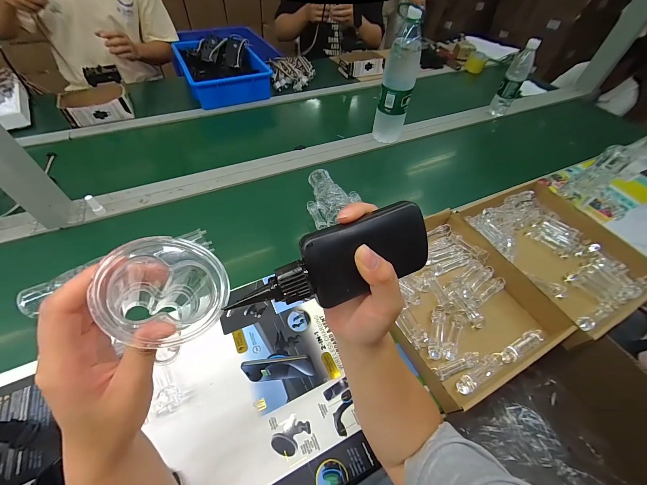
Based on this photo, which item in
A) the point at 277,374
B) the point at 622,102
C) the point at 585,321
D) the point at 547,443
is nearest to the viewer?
the point at 277,374

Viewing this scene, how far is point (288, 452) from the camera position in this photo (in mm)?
375

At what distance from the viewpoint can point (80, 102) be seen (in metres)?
0.869

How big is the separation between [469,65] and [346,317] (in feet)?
5.204

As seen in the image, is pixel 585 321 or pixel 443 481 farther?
pixel 585 321

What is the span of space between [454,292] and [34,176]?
85.4cm

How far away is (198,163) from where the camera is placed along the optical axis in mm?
1605

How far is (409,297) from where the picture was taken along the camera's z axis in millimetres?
494

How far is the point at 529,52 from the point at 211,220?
112.0 cm

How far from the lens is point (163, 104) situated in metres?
1.189

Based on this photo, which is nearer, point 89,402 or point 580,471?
point 89,402

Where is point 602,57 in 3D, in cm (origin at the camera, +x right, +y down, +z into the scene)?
(120.7, -80.1, 118.3)

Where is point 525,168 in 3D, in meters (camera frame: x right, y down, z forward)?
(0.726, -0.266, 0.981)

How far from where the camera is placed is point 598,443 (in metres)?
0.620

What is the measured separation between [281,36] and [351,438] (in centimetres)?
172.5

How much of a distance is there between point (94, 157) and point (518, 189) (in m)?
1.592

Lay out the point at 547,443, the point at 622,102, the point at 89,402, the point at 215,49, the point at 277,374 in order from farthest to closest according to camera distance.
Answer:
the point at 622,102 > the point at 215,49 > the point at 547,443 > the point at 277,374 > the point at 89,402

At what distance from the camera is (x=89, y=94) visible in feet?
2.908

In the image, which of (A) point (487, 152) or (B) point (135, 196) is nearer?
(B) point (135, 196)

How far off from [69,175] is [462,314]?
1518mm

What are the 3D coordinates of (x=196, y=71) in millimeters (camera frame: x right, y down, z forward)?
(-473, -635, 1015)

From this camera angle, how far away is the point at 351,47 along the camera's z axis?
1240mm

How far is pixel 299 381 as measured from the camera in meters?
0.430
